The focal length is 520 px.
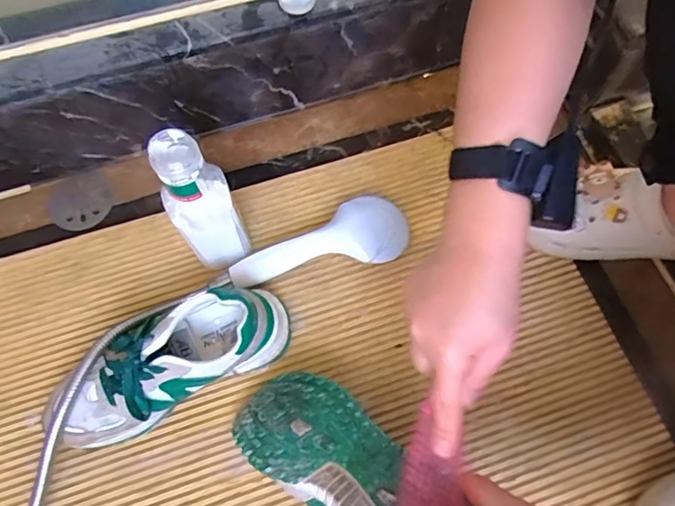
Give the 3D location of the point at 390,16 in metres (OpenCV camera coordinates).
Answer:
(0.061, -0.272, 0.592)

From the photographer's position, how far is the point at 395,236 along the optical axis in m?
0.581

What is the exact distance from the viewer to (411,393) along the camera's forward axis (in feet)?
1.750

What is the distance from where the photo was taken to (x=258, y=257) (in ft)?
1.846

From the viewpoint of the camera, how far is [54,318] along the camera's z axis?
22.25 inches

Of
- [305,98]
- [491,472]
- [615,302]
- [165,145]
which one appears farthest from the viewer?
[305,98]

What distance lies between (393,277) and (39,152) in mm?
430

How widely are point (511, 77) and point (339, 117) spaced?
15.03 inches

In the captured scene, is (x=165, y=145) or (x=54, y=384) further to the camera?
(x=54, y=384)

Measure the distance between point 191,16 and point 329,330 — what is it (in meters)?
0.365

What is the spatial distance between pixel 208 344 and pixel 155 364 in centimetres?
7.7

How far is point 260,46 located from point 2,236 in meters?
0.379

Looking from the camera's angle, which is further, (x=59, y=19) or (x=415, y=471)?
(x=59, y=19)

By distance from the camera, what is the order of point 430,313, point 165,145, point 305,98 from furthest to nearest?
1. point 305,98
2. point 165,145
3. point 430,313

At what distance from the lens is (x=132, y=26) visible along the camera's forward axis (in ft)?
1.756

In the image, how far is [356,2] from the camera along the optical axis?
1.841 ft

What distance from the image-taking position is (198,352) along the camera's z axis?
517 mm

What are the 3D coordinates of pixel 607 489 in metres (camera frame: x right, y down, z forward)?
(0.262, 0.229, 0.498)

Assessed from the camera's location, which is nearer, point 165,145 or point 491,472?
point 165,145

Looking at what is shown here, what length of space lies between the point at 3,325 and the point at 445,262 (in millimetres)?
484

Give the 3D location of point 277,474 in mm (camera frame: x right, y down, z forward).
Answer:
(-51, 187, 435)

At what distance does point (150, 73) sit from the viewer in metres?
0.545

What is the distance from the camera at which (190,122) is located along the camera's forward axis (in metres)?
0.632
